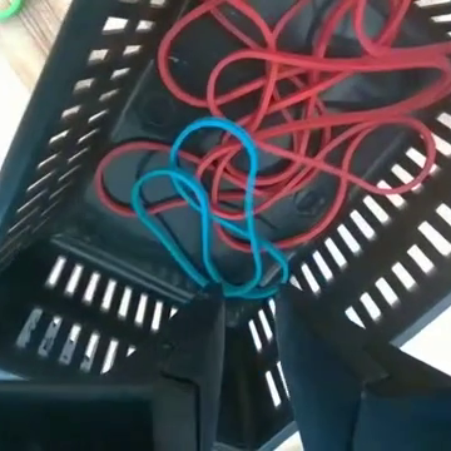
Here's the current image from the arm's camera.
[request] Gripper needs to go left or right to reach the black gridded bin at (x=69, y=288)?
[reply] left
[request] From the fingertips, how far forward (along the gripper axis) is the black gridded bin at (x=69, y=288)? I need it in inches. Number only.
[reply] 1.2
